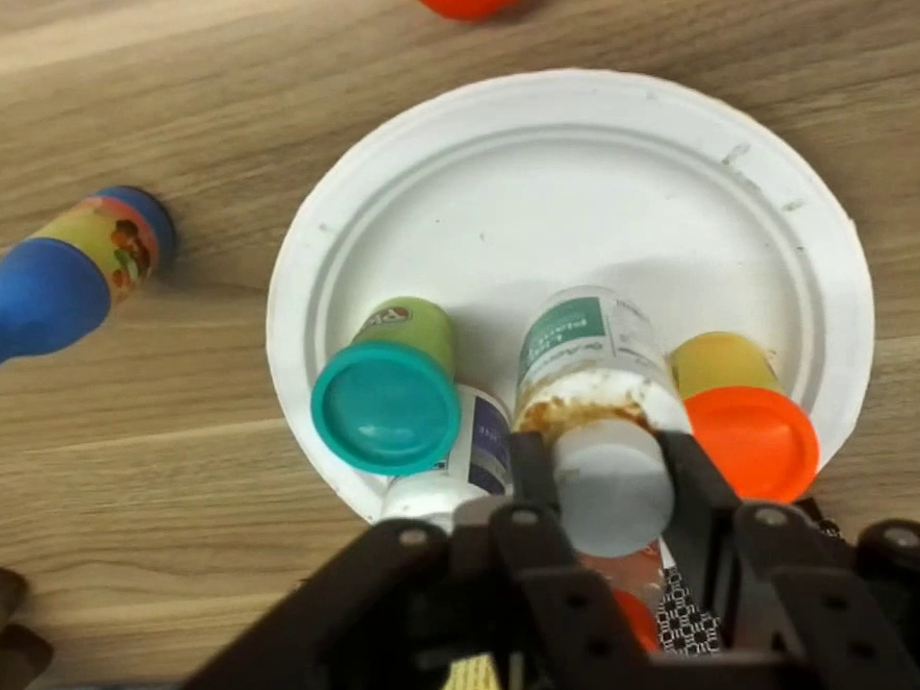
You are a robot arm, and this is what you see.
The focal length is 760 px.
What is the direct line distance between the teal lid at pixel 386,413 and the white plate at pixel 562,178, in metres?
0.100
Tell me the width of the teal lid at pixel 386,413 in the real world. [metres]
0.049
